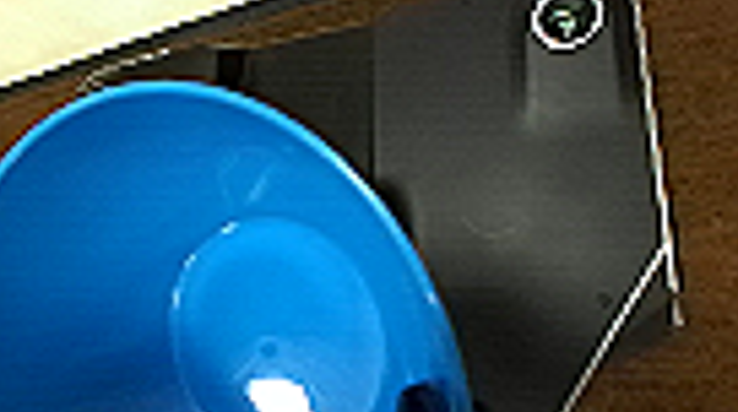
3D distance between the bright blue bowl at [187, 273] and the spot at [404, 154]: 28.5 centimetres
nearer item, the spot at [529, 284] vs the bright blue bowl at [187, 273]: the bright blue bowl at [187, 273]
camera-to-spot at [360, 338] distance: 16.6 centimetres
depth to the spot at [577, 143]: 39.7 centimetres
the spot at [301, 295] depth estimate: 17.6 centimetres
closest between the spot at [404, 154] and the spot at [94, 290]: the spot at [94, 290]
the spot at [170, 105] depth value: 13.7 centimetres
